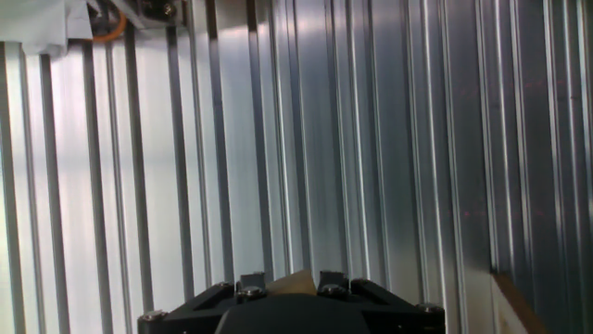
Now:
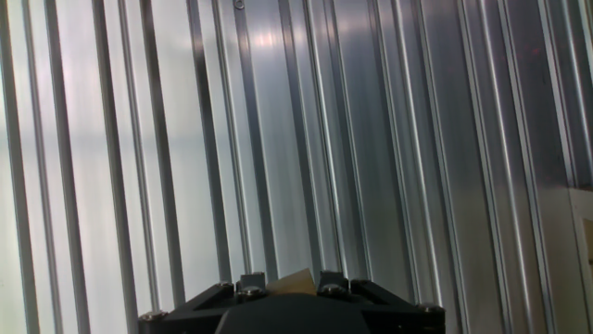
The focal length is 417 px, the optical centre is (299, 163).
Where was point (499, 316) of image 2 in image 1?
out of view
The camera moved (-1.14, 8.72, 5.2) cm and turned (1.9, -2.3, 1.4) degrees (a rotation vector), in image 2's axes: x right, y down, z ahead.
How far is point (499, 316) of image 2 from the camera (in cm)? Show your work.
Match in image 1: out of view, so can't triangulate
Depth by eye: about 36.5 cm
